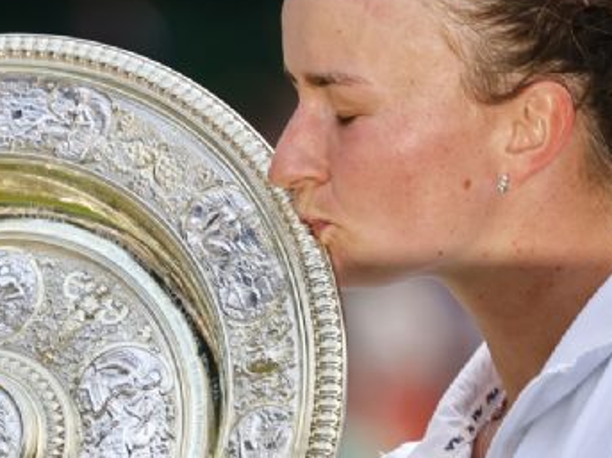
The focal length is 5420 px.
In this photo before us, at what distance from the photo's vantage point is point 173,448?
5.59 metres

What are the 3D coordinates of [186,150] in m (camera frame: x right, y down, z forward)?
(-0.13, -0.08, 5.71)

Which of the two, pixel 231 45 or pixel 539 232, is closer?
pixel 539 232

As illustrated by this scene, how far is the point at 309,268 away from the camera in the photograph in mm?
5426

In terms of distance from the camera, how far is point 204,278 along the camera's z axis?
5601 mm

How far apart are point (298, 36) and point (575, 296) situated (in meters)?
0.41

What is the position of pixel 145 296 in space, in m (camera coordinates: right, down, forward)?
(-0.17, 0.07, 5.77)

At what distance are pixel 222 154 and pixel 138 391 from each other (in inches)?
10.4

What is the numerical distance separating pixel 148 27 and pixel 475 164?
13.9 m

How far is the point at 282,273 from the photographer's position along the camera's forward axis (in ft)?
18.0

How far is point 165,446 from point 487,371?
50 centimetres

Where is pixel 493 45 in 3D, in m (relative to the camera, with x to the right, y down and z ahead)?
(0.18, -0.18, 5.35)

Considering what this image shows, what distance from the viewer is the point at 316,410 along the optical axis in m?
5.25

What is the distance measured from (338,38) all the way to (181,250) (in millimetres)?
435

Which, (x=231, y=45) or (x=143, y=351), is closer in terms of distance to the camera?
(x=143, y=351)

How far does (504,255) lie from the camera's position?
17.9 ft

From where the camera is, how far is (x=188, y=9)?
68.1 ft

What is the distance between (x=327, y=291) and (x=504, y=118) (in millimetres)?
248

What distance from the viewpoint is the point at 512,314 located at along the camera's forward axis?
219 inches

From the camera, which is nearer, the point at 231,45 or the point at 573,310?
the point at 573,310

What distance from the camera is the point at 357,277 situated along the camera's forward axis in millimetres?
5414
